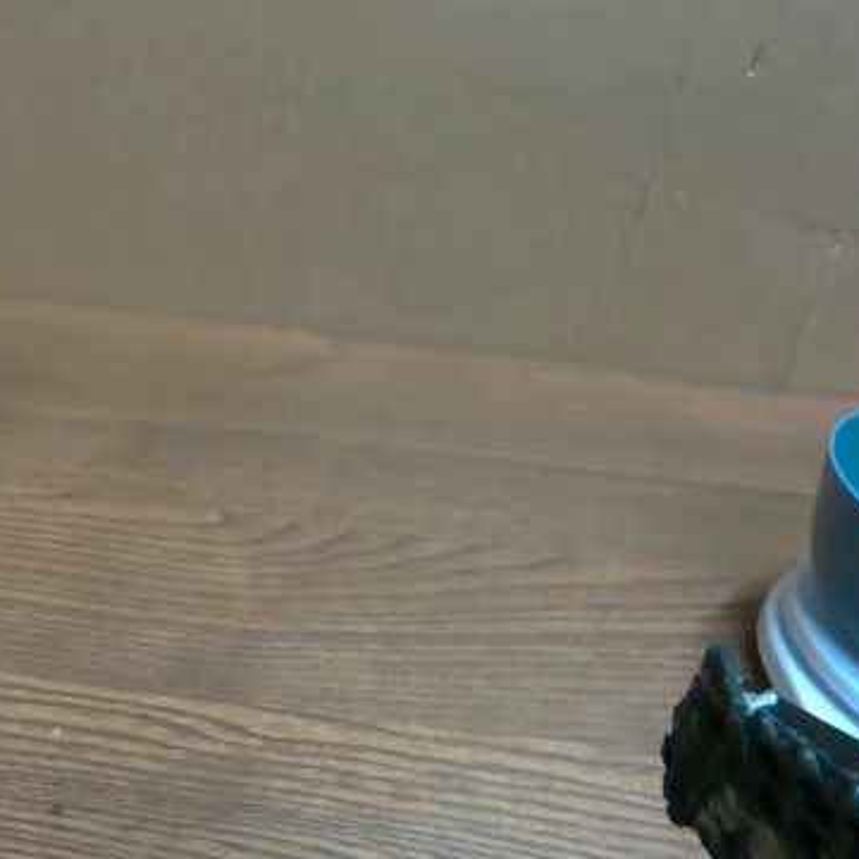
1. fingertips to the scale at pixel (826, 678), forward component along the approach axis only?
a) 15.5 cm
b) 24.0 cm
a) 15.5 cm
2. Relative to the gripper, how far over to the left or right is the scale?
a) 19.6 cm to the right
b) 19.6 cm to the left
a) 19.6 cm to the right
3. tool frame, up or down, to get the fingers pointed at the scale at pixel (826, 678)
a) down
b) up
a) down
